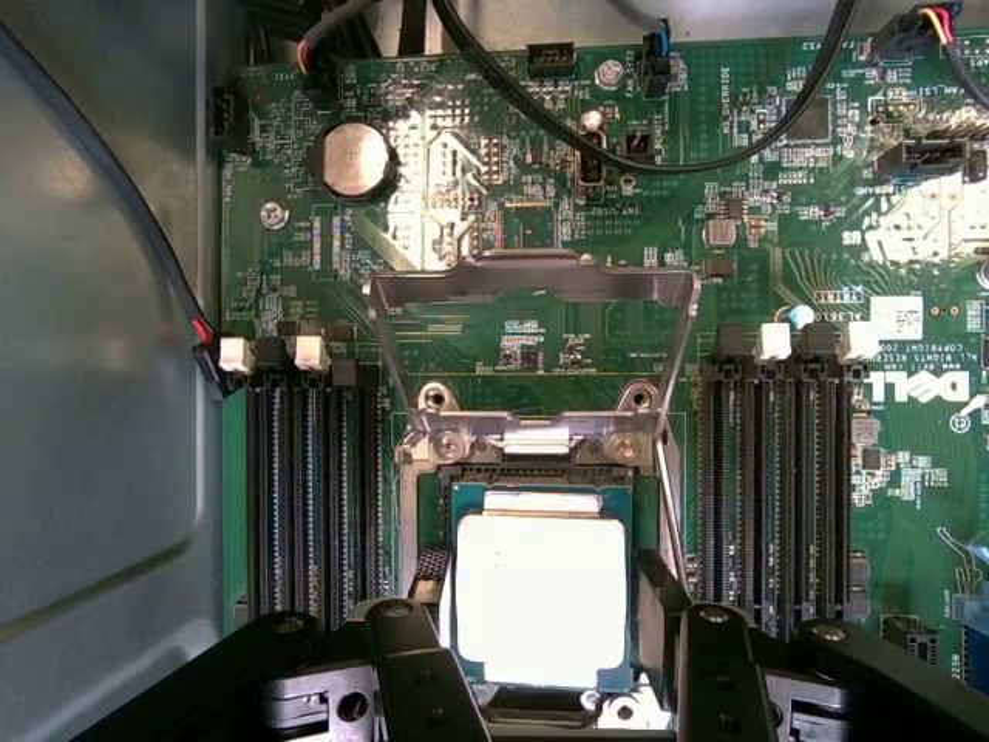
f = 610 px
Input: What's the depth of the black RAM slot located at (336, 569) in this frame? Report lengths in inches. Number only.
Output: 6.7
